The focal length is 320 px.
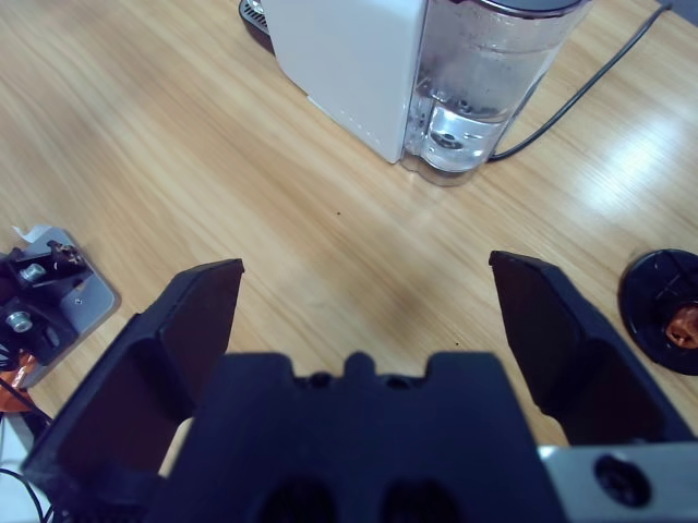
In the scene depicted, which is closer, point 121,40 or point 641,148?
point 641,148

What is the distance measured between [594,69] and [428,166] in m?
0.244

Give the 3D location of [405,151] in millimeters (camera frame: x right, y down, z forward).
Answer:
(45, -119, 306)

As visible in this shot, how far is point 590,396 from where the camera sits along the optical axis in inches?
2.99

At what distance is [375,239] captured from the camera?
0.303 metres

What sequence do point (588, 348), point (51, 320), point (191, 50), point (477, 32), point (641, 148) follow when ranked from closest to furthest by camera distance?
point (588, 348) → point (477, 32) → point (51, 320) → point (641, 148) → point (191, 50)

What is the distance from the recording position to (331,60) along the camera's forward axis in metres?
0.273

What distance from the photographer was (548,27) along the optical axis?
0.542 ft

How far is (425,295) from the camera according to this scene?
287 mm

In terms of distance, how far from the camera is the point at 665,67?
354 millimetres

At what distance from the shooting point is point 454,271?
292 millimetres

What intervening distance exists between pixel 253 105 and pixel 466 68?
239mm

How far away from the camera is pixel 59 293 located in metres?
0.278

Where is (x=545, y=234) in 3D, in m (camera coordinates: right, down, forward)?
(0.175, -0.040, 0.301)

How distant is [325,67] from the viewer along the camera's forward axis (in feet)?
0.936

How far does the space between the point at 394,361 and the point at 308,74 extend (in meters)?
0.284

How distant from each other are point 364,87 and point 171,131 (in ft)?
0.706

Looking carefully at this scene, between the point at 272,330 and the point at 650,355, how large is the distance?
317 mm

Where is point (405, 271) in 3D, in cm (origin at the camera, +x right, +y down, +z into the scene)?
(4.3, -0.5, 29.3)

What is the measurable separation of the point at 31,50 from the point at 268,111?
0.338 meters

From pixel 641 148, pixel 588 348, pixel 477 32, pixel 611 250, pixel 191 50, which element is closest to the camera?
pixel 588 348

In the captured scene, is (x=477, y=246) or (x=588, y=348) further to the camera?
(x=477, y=246)

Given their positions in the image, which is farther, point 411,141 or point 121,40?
point 121,40
